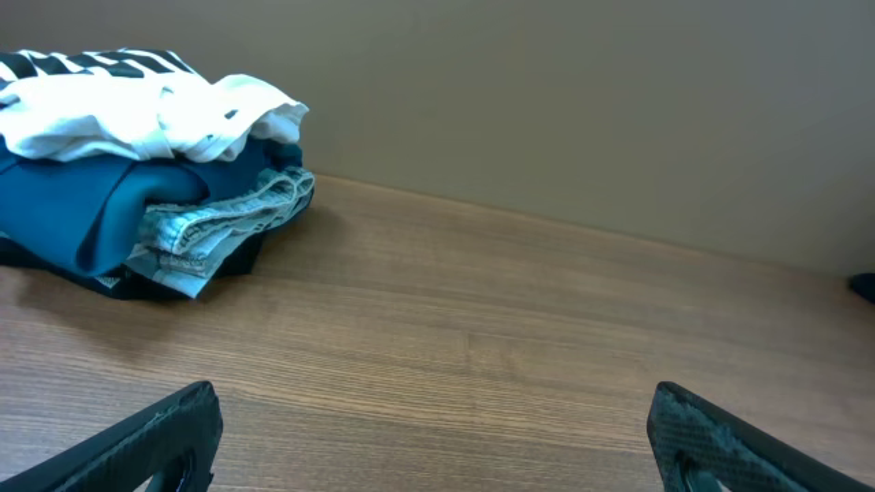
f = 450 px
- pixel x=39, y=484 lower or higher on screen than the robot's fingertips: lower
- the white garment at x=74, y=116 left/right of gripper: left
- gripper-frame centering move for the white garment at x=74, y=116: 231 millimeters to the left, 24 millimeters up
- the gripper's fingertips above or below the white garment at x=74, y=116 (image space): below
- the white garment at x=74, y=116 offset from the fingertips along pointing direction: 215 millimeters
